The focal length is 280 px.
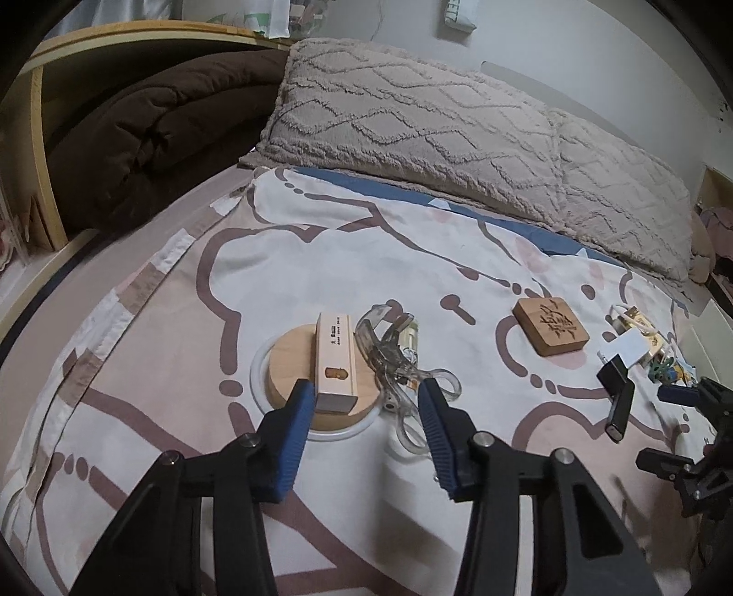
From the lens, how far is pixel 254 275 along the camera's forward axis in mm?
212

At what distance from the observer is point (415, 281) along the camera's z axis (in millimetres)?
250

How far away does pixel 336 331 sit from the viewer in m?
0.15

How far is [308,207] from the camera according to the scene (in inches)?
11.38

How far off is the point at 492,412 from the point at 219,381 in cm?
17.2

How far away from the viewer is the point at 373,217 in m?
0.31

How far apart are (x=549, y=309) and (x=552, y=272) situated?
0.361 ft

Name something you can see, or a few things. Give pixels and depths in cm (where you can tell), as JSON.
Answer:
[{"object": "brown quilt", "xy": [151, 115]}, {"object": "round wooden disc", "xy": [293, 367], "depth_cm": 15.1}, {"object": "small wooden box", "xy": [337, 362], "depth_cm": 13.7}]

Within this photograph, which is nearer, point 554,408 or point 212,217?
point 554,408

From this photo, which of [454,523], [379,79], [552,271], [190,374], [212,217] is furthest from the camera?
[379,79]

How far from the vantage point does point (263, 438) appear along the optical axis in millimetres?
77

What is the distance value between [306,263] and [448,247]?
0.16m

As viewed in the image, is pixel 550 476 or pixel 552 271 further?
pixel 552 271

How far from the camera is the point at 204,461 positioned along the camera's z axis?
64 mm

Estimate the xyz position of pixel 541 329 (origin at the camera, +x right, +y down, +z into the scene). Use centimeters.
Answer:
(16.2, 1.4, 22.0)

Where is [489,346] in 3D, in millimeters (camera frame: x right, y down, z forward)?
(101, 25, 208)

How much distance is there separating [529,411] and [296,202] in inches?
11.82

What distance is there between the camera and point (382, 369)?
6.27 inches
